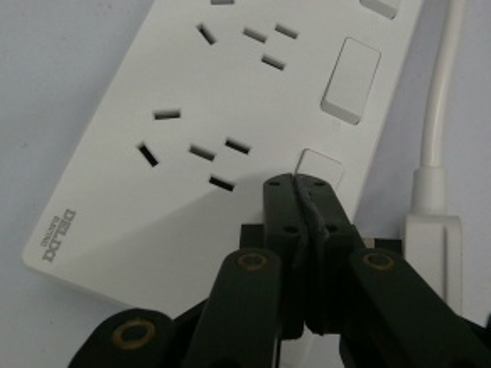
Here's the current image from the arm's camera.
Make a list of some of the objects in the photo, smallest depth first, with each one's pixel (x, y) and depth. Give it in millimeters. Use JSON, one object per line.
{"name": "white plug with cable", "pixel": [432, 240], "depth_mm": 109}
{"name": "white power strip", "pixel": [210, 102], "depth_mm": 113}

